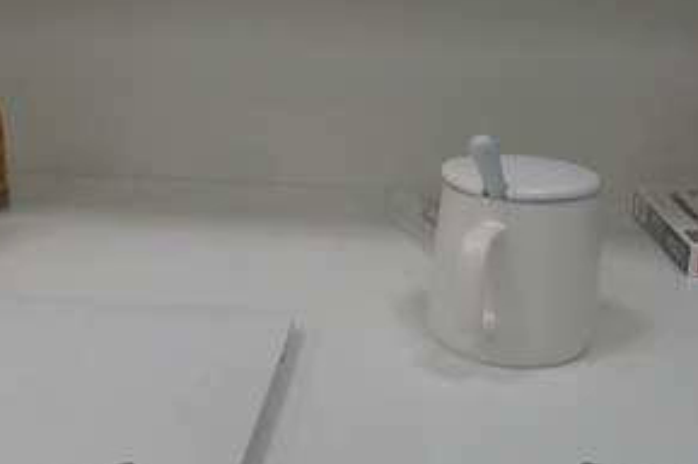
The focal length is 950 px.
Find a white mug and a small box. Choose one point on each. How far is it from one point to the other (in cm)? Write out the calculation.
White mug: at (518, 228), depth ~ 47.4 cm
Small box: at (696, 228), depth ~ 65.5 cm
Difference in the image plane ~ 16.3 cm
Depth difference = 65.5 - 47.4 = 18.1 cm
Total distance = sqrt(difference in the image plane**2 + depth difference**2) = sqrt(16.3**2 + 18.1**2) = 24.4 cm
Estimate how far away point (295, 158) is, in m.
0.83
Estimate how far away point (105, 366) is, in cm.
47.0
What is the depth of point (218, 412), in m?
0.43
